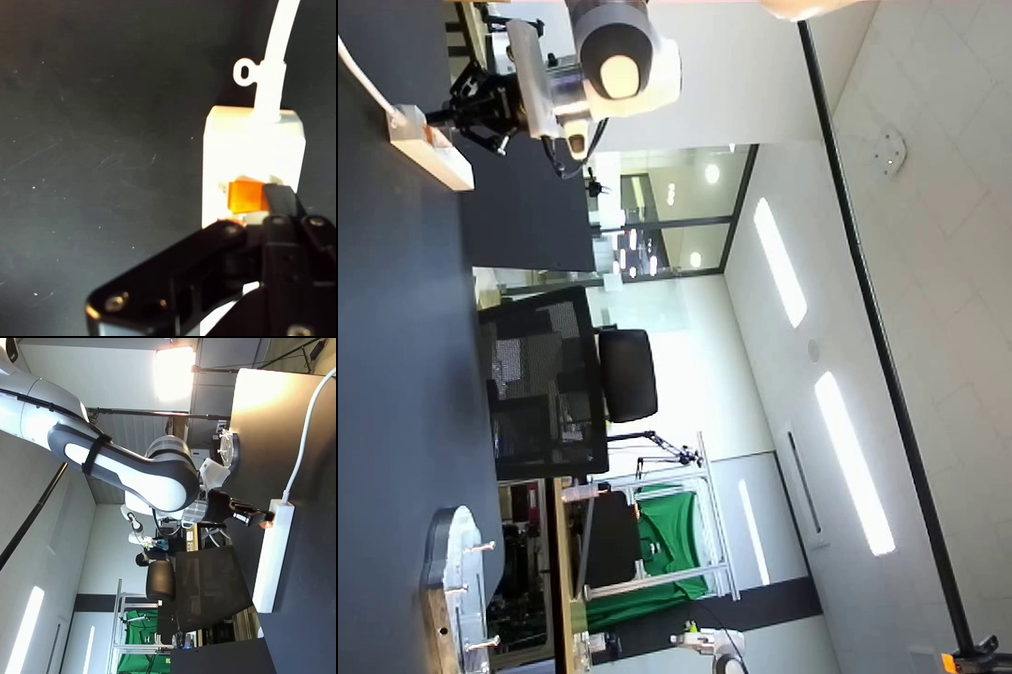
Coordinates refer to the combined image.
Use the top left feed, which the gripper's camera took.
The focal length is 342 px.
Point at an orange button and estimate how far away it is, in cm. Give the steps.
Location: (246, 197)
Edge pixels: (244, 178), (248, 213)
Apparent size = sqrt((248 - 244)**2 + (213 - 178)**2) = 35 px
Physical size ~ 1.8 cm
Distance = focal length * physical size / apparent size = 342 * 1.8 / 35 = 17.6 cm
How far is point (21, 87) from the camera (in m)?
0.203
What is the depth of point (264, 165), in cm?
17.4
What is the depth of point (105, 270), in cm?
27.5
